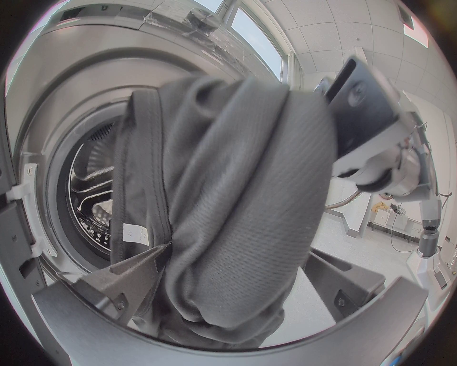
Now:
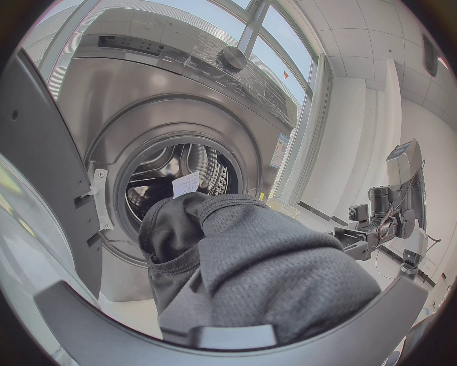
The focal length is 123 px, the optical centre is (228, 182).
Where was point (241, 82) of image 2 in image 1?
[215, 42]
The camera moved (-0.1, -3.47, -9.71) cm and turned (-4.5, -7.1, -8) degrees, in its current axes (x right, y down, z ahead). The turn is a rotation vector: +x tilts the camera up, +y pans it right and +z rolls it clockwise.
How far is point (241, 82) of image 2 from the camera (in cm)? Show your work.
Match in image 1: (215, 42)
Lens distortion: too large to triangulate
Depth by eye ≈ 20.9 cm
